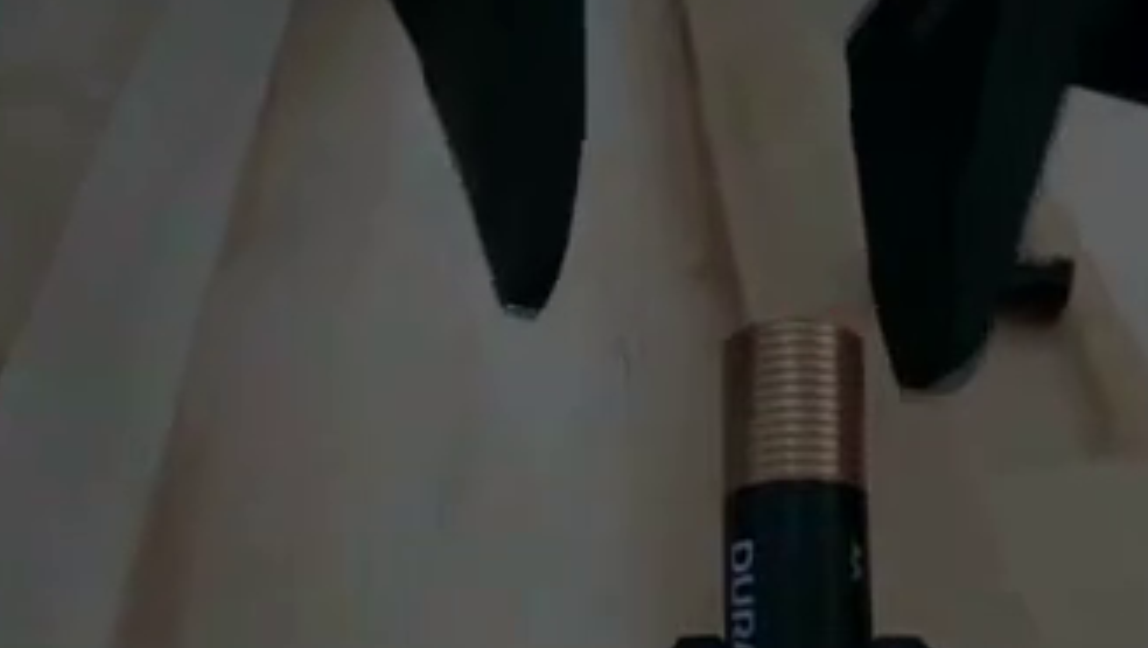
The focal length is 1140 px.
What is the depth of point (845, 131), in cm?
34.0
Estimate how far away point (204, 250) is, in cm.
30.7
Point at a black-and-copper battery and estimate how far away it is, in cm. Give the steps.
Position in the image: (796, 509)
Edge pixels: (726, 588), (866, 588)
Size in pixels = 866 − 726 = 140 px
Real size ≈ 1.3 cm
Depth = focal length × real size ÷ size in pixels = 1140 × 1.3 ÷ 140 = 10.6 cm
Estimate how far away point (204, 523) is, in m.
0.244
